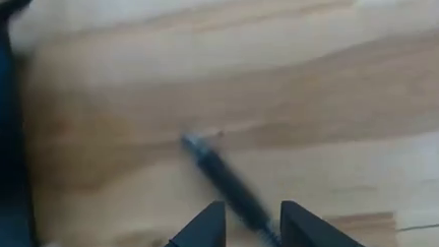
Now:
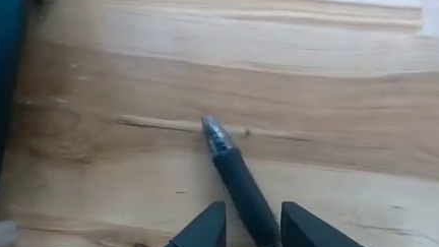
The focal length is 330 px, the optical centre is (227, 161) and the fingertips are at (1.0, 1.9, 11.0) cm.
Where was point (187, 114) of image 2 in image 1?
[169, 127]
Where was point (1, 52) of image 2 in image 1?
[5, 116]
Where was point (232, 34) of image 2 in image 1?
[188, 47]
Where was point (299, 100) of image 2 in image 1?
[259, 92]
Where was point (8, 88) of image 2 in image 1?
[20, 144]
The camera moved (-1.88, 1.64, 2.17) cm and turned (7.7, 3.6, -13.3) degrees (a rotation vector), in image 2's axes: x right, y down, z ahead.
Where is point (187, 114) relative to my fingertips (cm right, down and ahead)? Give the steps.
Match in image 1: (169, 127)
Lens distortion: small
With the camera's turn undone = (169, 127) rotated by (-7.7, -3.6, 13.3) degrees = (152, 156)
Shift in y = 156 - 114 = 42 px
Pixels from centre = 156 - 161 = -5 px
Depth = (focal length · move down - pixels from centre · move ahead) / shift = (330 · 1.64 - (-5) · 2.17) / 42 = (541.2 - (-10.85)) / 42 = 552.05 / 42 = 13.1 cm
Right of the camera = (x - centre x) · depth / focal length = (187 - 227) · 13.1 / 330 = -1.6 cm
Down from the camera = (y - centre y) · depth / focal length = (114 - 161) · 13.1 / 330 = -1.9 cm
From the fingertips = (right, down, depth) - fingertips = (-1.6, -1.9, 13.1) - (1.0, 1.9, 11.0) = (-2.6, -3.8, 2.1) cm
Between the fingers? no
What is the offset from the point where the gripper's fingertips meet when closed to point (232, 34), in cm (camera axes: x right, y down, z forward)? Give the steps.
Match in image 1: (188, 47)
Lens distortion: small
With the camera's turn undone = (188, 47) rotated by (-7.7, -3.6, 13.3) degrees = (190, 86)
Shift in y = 86 - 34 = 52 px
Pixels from centre = 86 - 161 = -75 px
Depth = (focal length · move down - pixels from centre · move ahead) / shift = (330 · 1.64 - (-75) · 2.17) / 52 = (541.2 - (-162.75)) / 52 = 703.95 / 52 = 13.5 cm
Right of the camera = (x - centre x) · depth / focal length = (232 - 227) · 13.5 / 330 = 0.2 cm
Down from the camera = (y - centre y) · depth / focal length = (34 - 161) · 13.5 / 330 = -5.2 cm
From the fingertips = (right, down, depth) - fingertips = (0.2, -5.2, 13.5) - (1.0, 1.9, 11.0) = (-0.8, -7.1, 2.5) cm
Between the fingers? no
